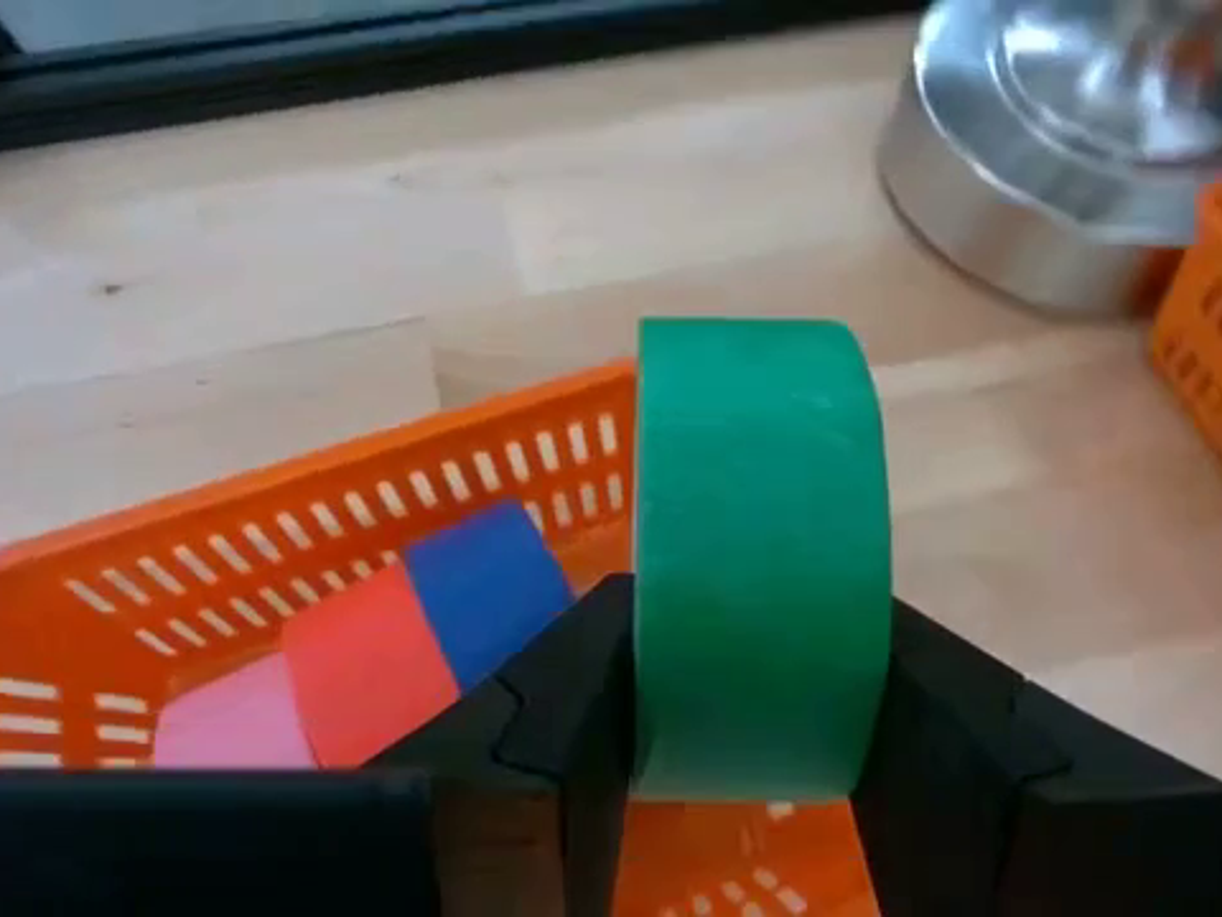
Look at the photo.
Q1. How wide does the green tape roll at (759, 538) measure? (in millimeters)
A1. 25

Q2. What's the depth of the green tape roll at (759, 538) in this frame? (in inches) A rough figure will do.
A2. 3

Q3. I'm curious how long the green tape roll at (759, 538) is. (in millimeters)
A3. 54

